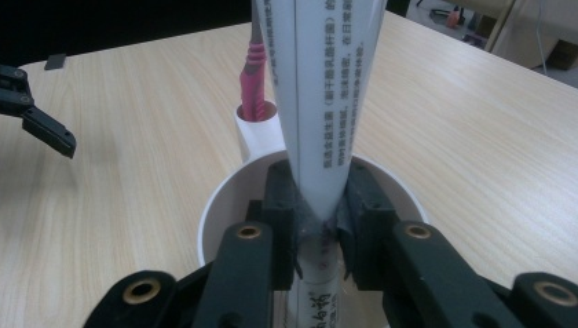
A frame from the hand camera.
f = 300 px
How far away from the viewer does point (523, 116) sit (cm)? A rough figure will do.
31 centimeters
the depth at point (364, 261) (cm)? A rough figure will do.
8 centimeters
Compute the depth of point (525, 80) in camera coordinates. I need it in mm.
366 millimeters
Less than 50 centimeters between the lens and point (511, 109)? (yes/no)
Yes
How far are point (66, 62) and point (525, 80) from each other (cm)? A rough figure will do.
59 centimeters
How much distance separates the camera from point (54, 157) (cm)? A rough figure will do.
26 centimeters
